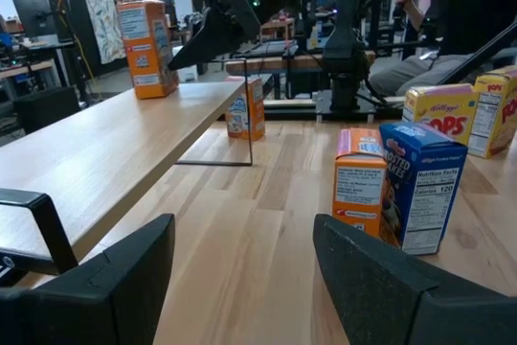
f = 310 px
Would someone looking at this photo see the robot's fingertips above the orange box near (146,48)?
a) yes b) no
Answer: b
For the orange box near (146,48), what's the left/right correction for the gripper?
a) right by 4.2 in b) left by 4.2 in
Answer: b
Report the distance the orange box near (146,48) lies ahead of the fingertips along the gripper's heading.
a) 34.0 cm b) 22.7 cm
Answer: a
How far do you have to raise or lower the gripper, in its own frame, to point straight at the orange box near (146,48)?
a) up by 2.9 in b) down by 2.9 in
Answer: a
